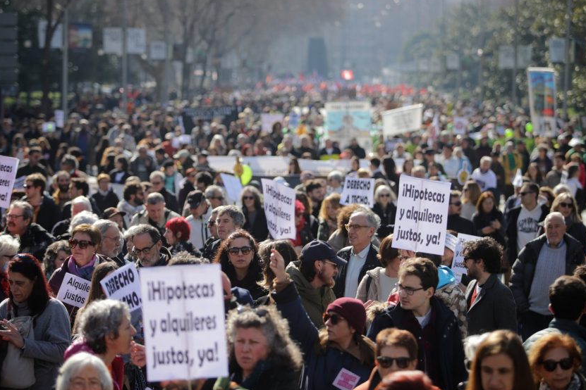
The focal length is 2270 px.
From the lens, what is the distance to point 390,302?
42.7ft

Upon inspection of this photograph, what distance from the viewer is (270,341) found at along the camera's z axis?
33.6 ft

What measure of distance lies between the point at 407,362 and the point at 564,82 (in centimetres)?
6408

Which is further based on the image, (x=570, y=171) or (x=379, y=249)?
(x=570, y=171)

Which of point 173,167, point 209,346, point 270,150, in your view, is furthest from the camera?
point 270,150

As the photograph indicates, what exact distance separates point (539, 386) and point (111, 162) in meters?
24.3

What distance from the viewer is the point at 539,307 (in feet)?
56.3

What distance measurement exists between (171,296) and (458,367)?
2968 millimetres

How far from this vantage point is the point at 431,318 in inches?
494

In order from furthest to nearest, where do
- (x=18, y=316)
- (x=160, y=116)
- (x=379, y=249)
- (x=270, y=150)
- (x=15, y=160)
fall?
(x=160, y=116) > (x=270, y=150) > (x=15, y=160) > (x=379, y=249) > (x=18, y=316)

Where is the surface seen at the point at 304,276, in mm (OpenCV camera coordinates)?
(71, 511, 14259)

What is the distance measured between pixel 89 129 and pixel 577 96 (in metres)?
22.7

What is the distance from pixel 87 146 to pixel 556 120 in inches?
593

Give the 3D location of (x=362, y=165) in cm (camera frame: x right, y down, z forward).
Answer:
(113, -48, 3677)

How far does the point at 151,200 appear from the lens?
2126 centimetres

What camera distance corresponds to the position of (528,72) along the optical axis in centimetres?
5475

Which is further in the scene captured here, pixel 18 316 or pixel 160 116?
pixel 160 116

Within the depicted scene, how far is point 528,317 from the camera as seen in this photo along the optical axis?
17323 millimetres

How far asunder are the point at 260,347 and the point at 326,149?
3570 cm

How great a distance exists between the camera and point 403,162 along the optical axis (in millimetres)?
36983

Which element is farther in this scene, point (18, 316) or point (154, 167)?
point (154, 167)

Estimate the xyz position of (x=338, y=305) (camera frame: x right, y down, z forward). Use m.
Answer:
(0.23, 0.56, 11.52)

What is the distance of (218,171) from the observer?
3332 centimetres
